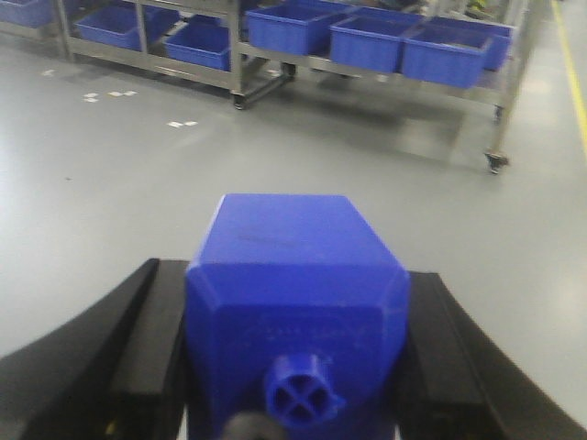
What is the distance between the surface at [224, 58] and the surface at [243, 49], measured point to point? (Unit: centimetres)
They're about 20.2 cm apart.

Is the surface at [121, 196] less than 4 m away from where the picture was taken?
Yes

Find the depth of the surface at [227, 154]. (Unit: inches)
86.0 in.

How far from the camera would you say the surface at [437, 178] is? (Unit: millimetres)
The depth is 2096 mm.

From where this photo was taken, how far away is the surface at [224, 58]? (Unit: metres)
Around 2.595 m.

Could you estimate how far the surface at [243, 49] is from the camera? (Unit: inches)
Roughly 95.9 in from the viewpoint.

